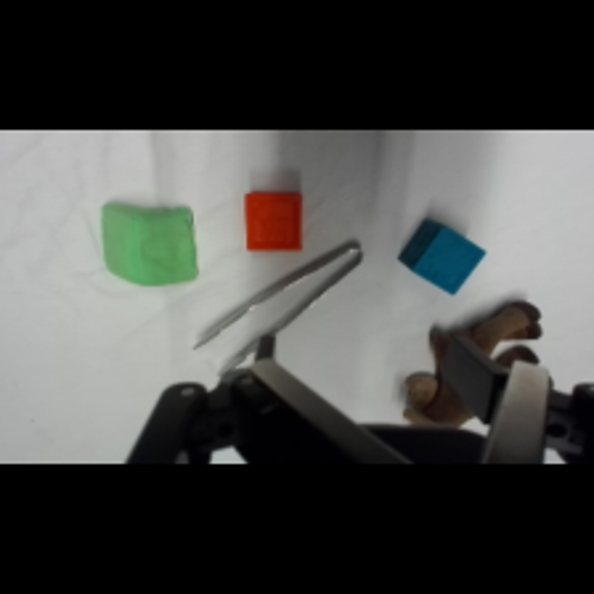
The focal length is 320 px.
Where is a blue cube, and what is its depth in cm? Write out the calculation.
Location: (438, 255)
Endpoints: (414, 239), (470, 275)
Span in the image = sqrt((470 - 414)**2 + (275 - 239)**2) = 67 px
Physical span ~ 6.9 cm
Distance = focal length * physical span / span in the image = 320 * 6.9 / 67 = 33.0 cm
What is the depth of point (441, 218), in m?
0.37
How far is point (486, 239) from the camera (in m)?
0.38
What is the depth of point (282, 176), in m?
0.35
